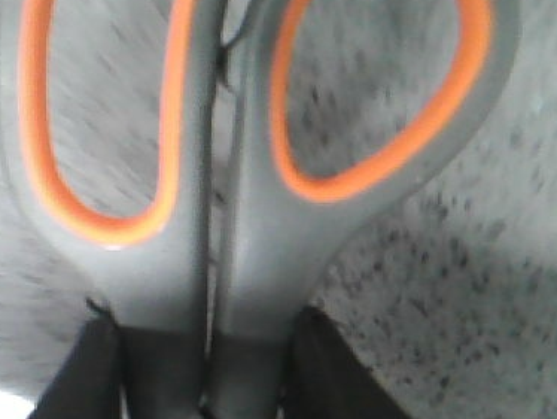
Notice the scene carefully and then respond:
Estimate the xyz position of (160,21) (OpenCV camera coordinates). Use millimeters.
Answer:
(-27, -43, 165)

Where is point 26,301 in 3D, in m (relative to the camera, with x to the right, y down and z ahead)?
(-0.057, 0.021, 0.162)

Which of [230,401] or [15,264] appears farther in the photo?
[15,264]

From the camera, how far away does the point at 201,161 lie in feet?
0.350

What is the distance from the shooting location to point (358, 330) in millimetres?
173

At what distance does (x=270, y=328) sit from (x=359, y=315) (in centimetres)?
6.5

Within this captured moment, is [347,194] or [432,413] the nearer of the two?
[347,194]

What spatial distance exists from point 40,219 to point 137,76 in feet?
0.216

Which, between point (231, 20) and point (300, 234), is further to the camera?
point (231, 20)

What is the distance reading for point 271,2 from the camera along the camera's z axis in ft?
0.337

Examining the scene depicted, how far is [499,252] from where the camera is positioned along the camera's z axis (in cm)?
17.8

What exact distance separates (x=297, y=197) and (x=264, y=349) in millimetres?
24

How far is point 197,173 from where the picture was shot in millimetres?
107

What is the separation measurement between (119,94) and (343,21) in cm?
5.5

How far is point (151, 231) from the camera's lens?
0.353 feet

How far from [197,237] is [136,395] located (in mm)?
27

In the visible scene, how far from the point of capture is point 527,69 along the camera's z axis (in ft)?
0.586

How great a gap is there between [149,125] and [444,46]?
7.2 cm

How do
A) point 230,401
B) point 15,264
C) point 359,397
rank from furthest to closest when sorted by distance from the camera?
point 15,264 → point 230,401 → point 359,397

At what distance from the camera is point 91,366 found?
0.096 meters

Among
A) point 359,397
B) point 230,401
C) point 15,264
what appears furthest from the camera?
point 15,264

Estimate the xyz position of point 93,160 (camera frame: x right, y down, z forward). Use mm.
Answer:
(-42, -11, 163)

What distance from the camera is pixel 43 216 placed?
10.7 cm
